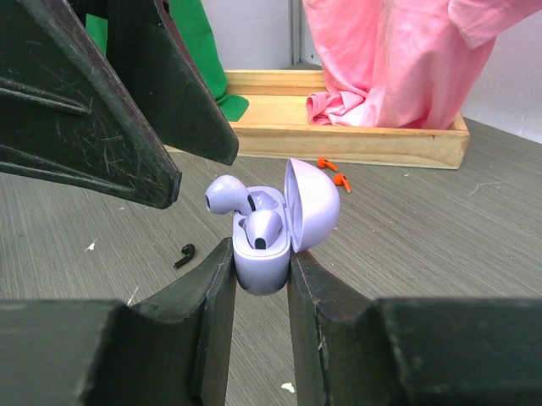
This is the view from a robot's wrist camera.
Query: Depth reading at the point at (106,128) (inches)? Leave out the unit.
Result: 4
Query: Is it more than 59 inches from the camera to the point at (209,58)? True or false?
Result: False.
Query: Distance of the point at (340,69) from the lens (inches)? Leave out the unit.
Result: 23
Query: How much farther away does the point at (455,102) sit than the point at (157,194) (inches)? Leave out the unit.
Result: 12
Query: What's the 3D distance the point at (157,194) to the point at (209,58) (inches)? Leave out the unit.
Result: 23
